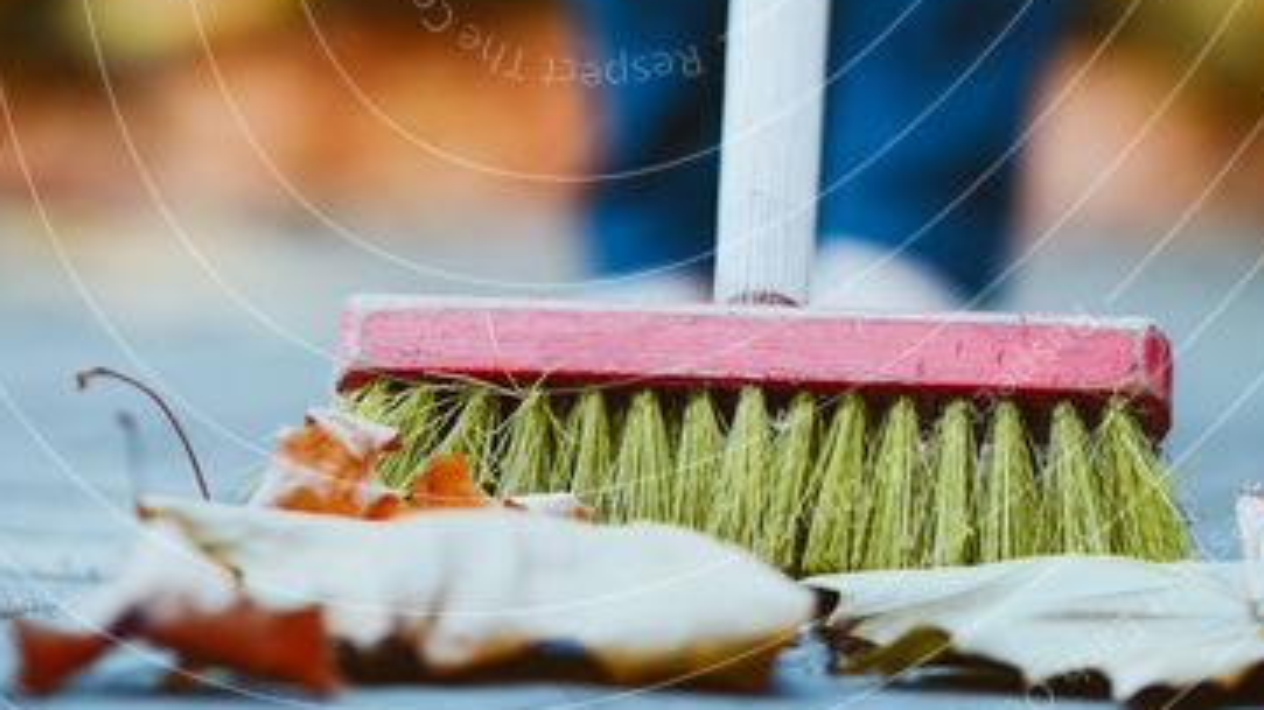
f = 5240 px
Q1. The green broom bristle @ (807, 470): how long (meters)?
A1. 0.229

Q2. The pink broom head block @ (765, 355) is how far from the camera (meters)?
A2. 1.442

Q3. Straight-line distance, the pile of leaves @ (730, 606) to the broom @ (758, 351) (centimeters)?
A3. 9.2

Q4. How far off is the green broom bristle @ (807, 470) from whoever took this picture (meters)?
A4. 1.441

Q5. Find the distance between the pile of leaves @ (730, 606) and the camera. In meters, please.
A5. 1.373

